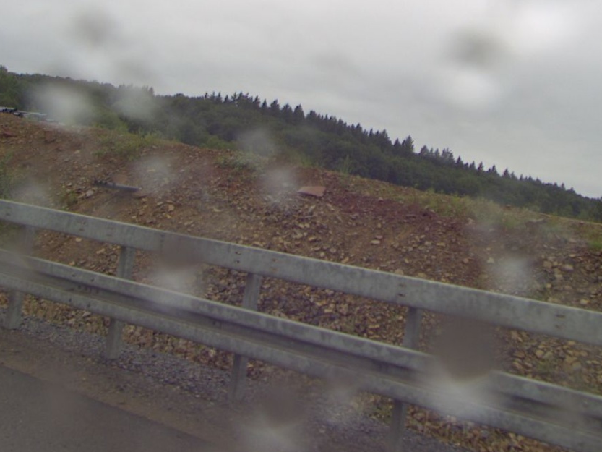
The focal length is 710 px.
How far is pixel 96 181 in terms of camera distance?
14769mm

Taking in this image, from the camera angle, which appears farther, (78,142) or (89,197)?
(78,142)

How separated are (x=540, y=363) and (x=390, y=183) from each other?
6.27 meters

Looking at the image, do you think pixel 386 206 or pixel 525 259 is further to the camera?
pixel 386 206

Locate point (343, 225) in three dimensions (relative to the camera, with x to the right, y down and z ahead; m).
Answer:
(0.78, -0.02, 12.80)

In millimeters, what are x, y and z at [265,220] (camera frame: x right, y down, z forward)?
(-661, -116, 13507)

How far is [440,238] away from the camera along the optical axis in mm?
12148

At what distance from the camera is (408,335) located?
10411 millimetres

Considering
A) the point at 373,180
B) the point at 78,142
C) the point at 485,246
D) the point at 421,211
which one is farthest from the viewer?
the point at 78,142

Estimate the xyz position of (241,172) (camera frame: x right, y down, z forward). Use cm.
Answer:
(-129, -113, 1558)

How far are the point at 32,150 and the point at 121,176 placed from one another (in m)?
4.10

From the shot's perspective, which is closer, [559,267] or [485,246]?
[559,267]

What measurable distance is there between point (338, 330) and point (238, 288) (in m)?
1.98

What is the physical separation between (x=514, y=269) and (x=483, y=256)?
22.9 inches

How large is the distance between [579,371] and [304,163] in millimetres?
8162

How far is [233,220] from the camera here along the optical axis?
13618 mm

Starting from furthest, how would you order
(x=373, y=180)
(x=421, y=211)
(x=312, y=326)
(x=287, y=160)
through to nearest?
(x=287, y=160) > (x=373, y=180) > (x=421, y=211) > (x=312, y=326)

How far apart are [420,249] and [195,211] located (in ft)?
15.3

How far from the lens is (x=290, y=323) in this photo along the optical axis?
10.9 m

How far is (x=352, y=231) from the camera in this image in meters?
12.7

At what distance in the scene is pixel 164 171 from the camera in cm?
1597

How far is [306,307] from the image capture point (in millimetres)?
11287

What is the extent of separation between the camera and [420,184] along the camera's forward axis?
1387cm
